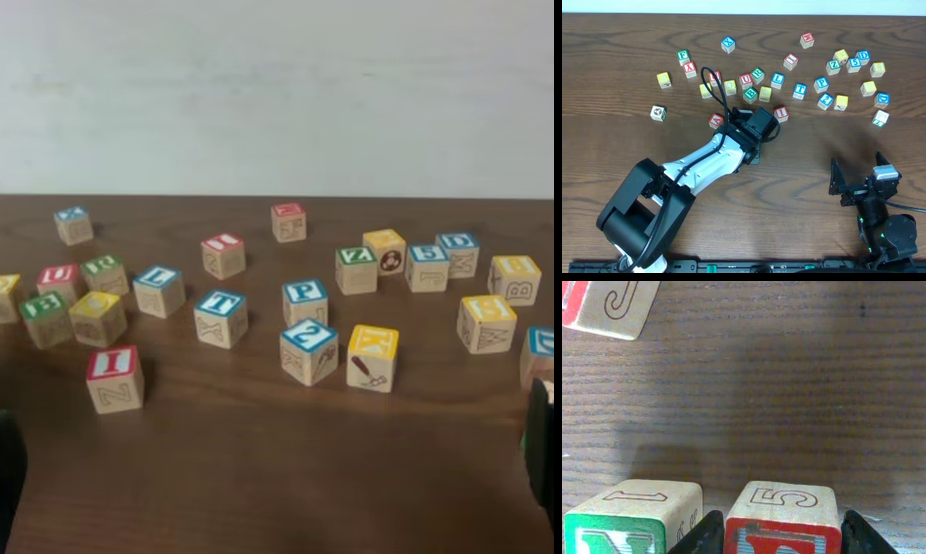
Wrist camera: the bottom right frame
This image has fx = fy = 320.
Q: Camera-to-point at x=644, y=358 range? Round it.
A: 11 cm
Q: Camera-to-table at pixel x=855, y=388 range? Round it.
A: 10 cm
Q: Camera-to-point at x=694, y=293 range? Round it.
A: 11 cm
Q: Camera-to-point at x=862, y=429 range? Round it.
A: 10 cm
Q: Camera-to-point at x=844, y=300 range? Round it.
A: 10 cm
